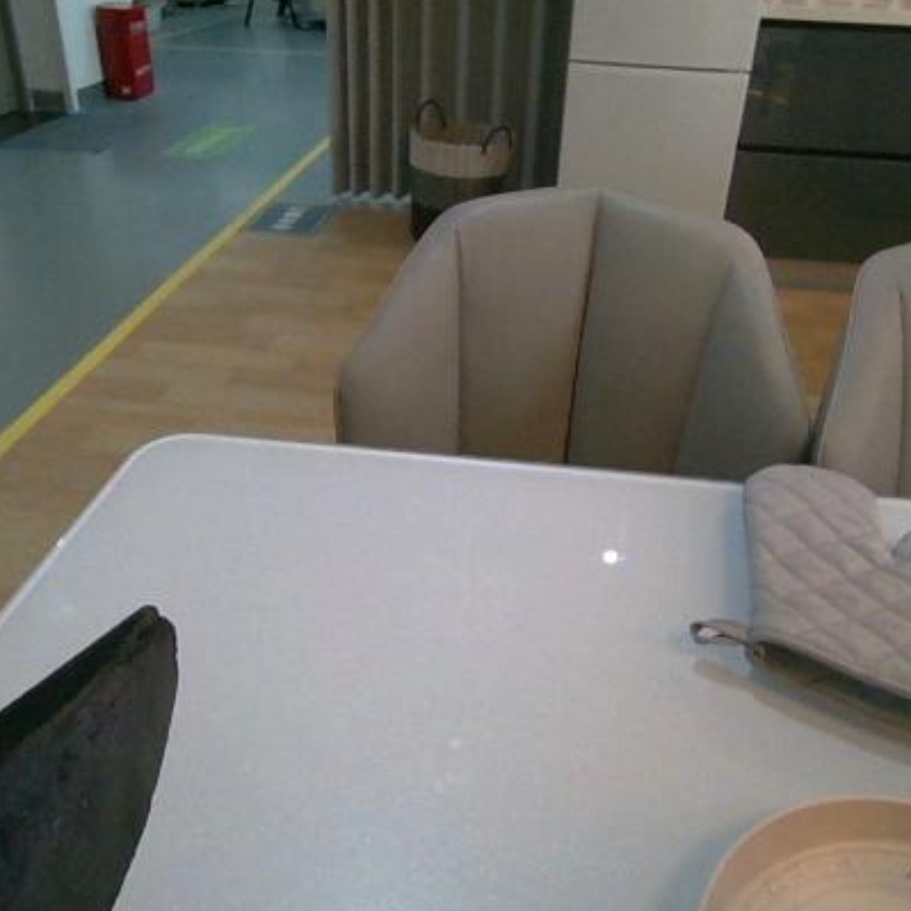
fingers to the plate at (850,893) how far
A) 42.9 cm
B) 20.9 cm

A)

